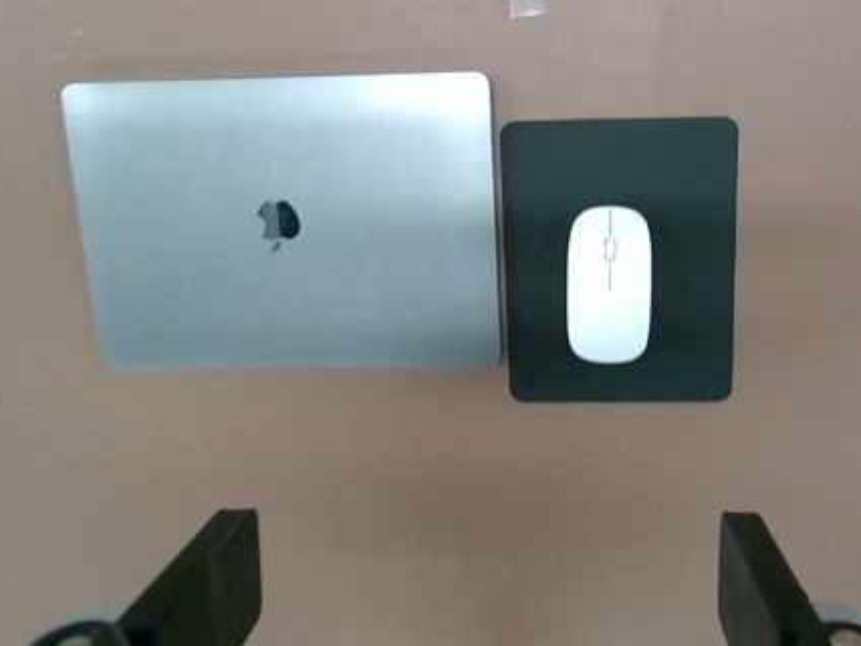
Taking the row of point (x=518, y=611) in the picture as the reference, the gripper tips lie above it.
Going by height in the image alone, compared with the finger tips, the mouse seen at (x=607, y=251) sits higher.
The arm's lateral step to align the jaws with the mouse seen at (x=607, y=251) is 5.6 cm right.
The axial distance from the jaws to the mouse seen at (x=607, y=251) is 38.0 cm.
